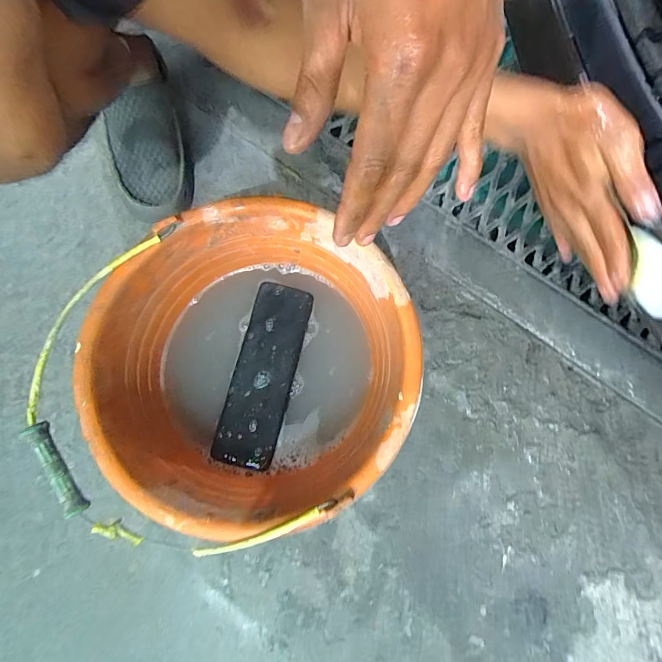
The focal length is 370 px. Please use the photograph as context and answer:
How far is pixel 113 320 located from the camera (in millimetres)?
316

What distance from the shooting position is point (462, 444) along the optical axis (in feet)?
1.552

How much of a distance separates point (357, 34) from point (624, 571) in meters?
0.617

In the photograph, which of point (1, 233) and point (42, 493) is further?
point (1, 233)

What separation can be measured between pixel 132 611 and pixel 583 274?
717 millimetres

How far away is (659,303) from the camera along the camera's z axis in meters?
0.303

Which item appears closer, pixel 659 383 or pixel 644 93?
pixel 644 93

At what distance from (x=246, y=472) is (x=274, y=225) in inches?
9.33

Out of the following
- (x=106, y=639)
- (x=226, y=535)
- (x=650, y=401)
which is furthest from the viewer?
(x=650, y=401)

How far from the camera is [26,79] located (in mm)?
182

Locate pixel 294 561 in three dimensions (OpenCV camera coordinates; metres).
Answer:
(-0.044, 0.275, 0.442)

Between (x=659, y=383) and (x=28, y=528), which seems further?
(x=659, y=383)

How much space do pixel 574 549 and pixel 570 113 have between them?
479mm

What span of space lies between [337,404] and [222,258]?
190 mm

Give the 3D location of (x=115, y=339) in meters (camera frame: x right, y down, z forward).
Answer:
(-0.188, 0.007, 0.322)

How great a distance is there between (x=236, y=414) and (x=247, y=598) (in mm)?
241

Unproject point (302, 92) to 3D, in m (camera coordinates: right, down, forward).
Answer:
(-0.013, -0.107, 0.166)

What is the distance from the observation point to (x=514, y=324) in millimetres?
505

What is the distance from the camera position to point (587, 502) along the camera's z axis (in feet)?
1.521

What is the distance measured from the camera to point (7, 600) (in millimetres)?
425

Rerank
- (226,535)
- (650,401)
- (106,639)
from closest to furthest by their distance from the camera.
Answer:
1. (226,535)
2. (106,639)
3. (650,401)

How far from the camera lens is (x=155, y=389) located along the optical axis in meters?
0.368

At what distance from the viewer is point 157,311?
36.2cm
